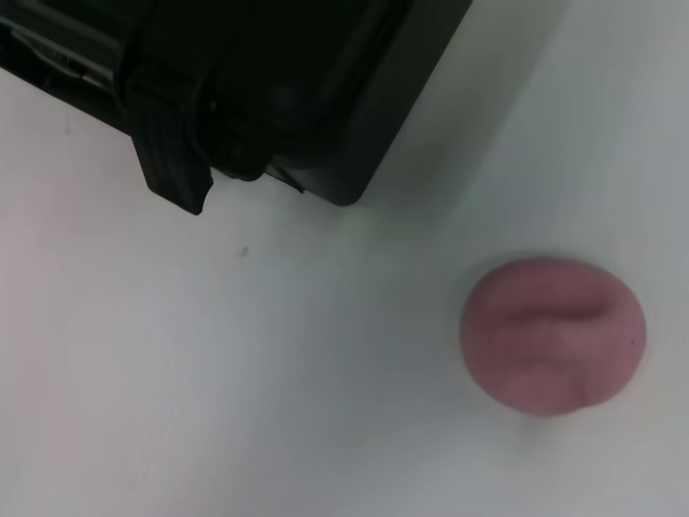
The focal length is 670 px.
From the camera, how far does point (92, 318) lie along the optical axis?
319 millimetres

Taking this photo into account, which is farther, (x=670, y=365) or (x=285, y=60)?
(x=670, y=365)

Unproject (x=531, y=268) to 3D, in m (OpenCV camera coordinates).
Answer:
(0.084, 0.007, 0.276)

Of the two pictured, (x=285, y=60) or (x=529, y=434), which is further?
(x=529, y=434)

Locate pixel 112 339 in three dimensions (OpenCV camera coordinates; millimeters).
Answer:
(-100, 41, 315)

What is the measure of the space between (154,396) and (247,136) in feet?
0.51

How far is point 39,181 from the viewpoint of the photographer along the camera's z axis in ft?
1.09

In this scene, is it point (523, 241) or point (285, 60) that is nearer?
point (285, 60)

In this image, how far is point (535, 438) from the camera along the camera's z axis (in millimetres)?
288

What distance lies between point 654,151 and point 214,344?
21.0 centimetres

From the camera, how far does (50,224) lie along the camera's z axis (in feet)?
1.08

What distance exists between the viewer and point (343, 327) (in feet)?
0.97

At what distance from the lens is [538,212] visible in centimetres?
29.1

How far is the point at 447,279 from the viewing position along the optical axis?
0.962 ft

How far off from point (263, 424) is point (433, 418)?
75mm

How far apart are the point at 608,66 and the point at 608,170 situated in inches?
1.79

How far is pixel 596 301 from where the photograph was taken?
0.26 meters

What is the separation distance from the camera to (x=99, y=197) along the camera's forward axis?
0.33 meters

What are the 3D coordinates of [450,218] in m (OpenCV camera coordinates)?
(0.054, -0.015, 0.294)

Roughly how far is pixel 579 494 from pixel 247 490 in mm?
143

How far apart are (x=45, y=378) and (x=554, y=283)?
0.23 meters
